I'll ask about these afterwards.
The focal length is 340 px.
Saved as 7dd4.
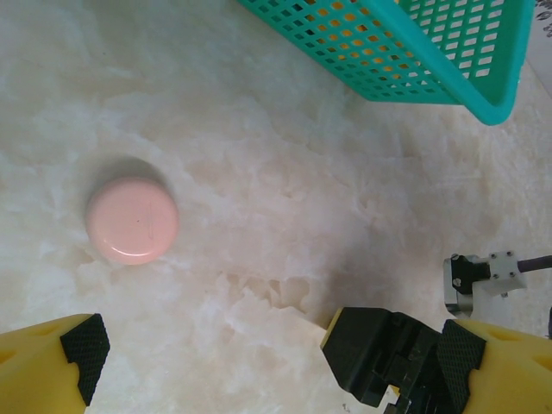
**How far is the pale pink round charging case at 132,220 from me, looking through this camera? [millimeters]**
184 mm

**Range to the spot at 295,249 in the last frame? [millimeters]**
269 mm

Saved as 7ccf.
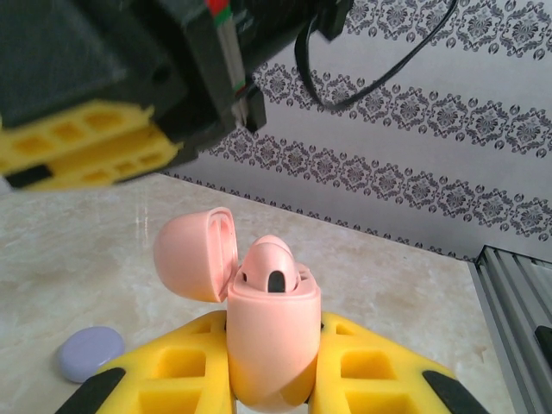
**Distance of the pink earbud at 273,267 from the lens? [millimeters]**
67 mm

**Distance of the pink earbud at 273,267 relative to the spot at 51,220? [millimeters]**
514 mm

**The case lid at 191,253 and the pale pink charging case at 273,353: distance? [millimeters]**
25 mm

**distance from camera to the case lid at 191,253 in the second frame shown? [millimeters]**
69 mm

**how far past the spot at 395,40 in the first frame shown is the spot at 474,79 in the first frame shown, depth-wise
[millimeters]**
55 mm

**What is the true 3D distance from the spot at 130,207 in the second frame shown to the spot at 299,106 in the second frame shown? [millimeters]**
347 mm

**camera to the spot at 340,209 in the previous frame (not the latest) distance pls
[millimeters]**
294 mm

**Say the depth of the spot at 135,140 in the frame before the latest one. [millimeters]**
202 mm

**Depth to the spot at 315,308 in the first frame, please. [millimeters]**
281 mm

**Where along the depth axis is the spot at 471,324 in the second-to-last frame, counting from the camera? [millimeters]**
85 mm

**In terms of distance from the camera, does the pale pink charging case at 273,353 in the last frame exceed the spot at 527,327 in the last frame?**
no

